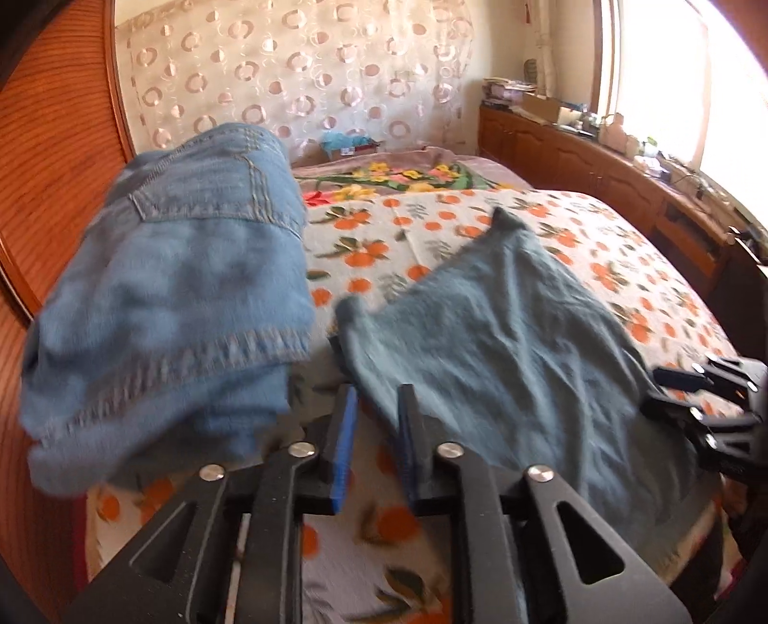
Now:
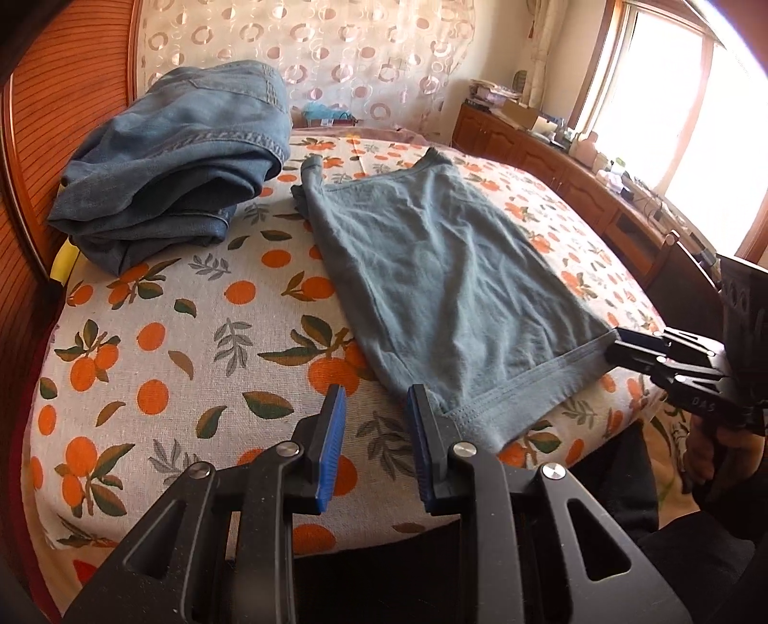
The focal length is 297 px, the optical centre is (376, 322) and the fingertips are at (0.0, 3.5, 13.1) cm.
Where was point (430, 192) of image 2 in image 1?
[516, 296]
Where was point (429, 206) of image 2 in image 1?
[521, 327]
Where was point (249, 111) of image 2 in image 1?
[227, 257]
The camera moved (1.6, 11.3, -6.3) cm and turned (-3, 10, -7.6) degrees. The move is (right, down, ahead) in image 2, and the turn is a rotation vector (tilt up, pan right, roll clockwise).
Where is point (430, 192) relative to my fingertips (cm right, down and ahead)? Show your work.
In image 1: (516, 296)
Lens distortion: too large to triangulate
Depth by eye ≈ 29.0 cm
Right of the camera ≈ 5.7 cm
Down from the camera ≈ -13.7 cm
Offset = (right, down, depth) − fingertips = (5.7, -13.7, 29.0) − (0.0, 3.5, 13.1) = (5.7, -17.2, 15.9) cm
Would the fingertips close on that exact spot? no
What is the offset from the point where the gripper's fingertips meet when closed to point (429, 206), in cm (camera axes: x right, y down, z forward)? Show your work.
In image 1: (521, 327)
Lens distortion: too large to triangulate
Depth by eye ≈ 26.8 cm
Right of the camera ≈ 5.1 cm
Down from the camera ≈ -11.1 cm
Offset = (right, down, depth) − fingertips = (5.1, -11.1, 26.8) − (0.0, 3.5, 13.1) = (5.1, -14.6, 13.7) cm
Would the fingertips close on that exact spot? no
